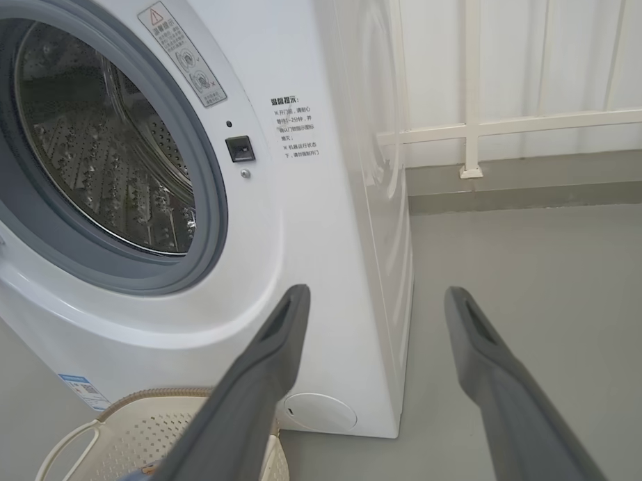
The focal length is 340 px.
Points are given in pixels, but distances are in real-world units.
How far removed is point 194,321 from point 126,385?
22.1 centimetres

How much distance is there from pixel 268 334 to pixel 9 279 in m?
0.58

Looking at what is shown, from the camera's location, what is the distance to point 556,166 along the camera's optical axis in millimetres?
990

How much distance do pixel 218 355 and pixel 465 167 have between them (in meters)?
0.89

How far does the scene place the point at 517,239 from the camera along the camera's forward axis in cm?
85.4

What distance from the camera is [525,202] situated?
96.2 cm

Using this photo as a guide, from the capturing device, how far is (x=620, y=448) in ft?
1.31

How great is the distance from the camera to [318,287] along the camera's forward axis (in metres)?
0.35

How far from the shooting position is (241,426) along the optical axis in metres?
0.07

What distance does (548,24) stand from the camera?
2.558 ft

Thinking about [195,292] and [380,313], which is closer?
[380,313]

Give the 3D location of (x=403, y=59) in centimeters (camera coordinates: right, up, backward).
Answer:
(22.9, 50.3, -92.2)

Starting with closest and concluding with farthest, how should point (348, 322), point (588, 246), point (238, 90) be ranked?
point (238, 90), point (348, 322), point (588, 246)

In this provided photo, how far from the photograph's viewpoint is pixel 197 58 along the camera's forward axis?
275mm

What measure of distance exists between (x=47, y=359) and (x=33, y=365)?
0.37 m

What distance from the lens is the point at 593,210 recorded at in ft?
2.90

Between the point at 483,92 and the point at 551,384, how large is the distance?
0.79 m

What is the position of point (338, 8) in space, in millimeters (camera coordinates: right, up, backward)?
(13, 171, -249)

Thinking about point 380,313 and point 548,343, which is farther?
point 548,343

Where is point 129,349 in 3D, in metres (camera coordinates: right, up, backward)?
(-0.265, -0.153, -0.511)

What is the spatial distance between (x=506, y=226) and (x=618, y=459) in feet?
2.06

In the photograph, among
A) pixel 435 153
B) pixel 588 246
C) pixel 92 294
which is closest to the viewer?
pixel 92 294

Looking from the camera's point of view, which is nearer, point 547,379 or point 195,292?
point 195,292
